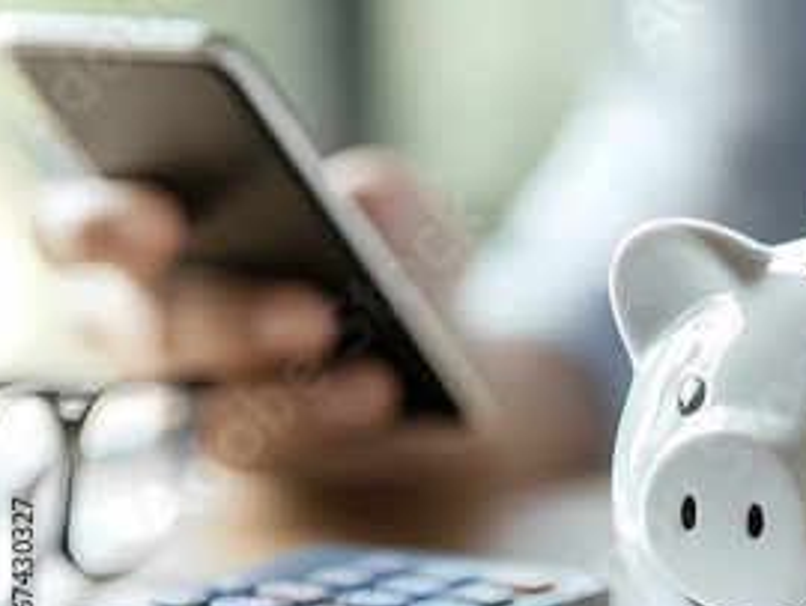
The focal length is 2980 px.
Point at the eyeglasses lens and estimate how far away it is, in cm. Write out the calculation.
Location: (129, 476)
Edges: (100, 574), (156, 386)
Span in the image = √((156 − 100)² + (574 − 386)²) = 196 px
Real span ≈ 5.1 cm
Depth = focal length × real span / span in the image = 2980 × 5.1 / 196 = 77.5 cm
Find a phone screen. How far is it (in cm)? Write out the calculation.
Location: (228, 192)
Edges: (58, 55), (455, 407)
Span in the image = √((455 − 58)² + (407 − 55)²) = 531 px
Real span ≈ 13.6 cm
Depth = focal length × real span / span in the image = 2980 × 13.6 / 531 = 76.3 cm
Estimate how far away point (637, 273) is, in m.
0.579
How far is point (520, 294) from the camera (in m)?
0.980
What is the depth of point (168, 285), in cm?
81.7
